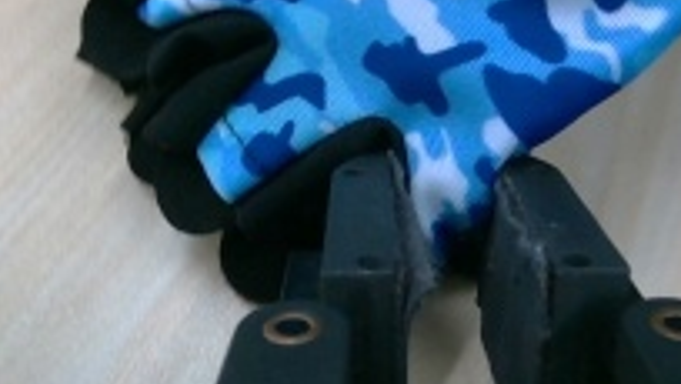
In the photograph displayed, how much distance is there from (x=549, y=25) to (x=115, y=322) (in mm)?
85

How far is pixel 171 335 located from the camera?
123mm

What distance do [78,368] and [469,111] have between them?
3.03 inches

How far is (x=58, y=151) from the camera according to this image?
5.49 inches

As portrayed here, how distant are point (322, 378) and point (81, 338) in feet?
0.241

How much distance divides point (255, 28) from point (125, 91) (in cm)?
4.7

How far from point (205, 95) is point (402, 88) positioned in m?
0.026

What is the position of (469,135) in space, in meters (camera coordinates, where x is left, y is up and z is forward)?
(-0.016, 0.007, 0.089)

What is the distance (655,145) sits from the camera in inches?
5.32

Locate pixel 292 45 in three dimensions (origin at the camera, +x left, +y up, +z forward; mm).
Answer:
(6, 19, 94)

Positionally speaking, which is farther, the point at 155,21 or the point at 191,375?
the point at 191,375

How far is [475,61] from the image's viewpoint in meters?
0.087

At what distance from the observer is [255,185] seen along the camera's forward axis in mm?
95

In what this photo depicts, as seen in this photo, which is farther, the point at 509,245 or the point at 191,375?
the point at 191,375

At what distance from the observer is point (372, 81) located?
91 mm

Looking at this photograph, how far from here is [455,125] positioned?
0.089m

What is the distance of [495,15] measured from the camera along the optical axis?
86 millimetres

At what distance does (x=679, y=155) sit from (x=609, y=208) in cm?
1.9

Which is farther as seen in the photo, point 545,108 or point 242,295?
point 242,295

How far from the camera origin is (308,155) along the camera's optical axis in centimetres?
9.3

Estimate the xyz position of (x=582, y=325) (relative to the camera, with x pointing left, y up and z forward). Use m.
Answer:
(-0.024, -0.013, 0.072)
